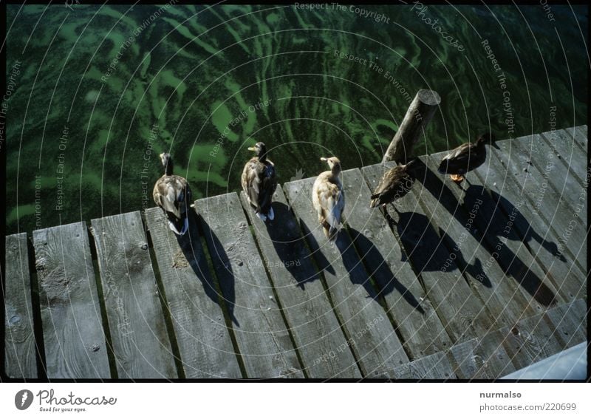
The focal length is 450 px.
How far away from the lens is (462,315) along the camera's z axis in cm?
480

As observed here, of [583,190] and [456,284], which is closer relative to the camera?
[456,284]

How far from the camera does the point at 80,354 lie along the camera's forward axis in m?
4.27

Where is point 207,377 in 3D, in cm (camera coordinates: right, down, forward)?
(-84, 160, 426)

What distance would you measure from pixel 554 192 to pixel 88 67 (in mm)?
7245

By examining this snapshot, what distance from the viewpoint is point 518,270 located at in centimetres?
514

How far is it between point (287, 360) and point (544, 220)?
3655 mm

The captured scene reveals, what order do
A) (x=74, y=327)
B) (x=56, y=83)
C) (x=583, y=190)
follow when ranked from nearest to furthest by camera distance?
1. (x=74, y=327)
2. (x=583, y=190)
3. (x=56, y=83)

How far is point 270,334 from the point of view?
4504 millimetres

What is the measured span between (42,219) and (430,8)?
7.84 metres

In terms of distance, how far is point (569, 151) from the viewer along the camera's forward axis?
6348 mm

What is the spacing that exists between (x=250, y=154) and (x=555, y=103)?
579cm

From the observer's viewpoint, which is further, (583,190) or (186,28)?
(186,28)

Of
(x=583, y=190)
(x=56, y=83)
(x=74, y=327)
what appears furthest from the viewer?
(x=56, y=83)

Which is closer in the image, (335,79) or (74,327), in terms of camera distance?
(74,327)

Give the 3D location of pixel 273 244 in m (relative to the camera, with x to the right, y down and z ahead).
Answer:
(-0.24, 0.38, 4.96)

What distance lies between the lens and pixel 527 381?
417 cm

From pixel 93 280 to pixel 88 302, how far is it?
9.2 inches

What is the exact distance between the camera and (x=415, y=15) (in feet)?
28.4

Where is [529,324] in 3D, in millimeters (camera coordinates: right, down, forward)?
(2516, 1232, 4832)

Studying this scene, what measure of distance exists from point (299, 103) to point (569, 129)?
410cm

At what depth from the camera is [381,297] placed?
4.81 meters

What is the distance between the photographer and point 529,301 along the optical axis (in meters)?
4.98
